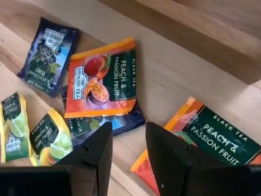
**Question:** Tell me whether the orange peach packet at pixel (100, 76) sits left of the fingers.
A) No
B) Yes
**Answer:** B) Yes

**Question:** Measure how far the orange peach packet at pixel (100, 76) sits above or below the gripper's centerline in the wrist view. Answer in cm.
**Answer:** Up 1.9 cm.

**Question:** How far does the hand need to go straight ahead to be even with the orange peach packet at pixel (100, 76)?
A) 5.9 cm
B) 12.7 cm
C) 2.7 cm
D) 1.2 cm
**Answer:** A) 5.9 cm

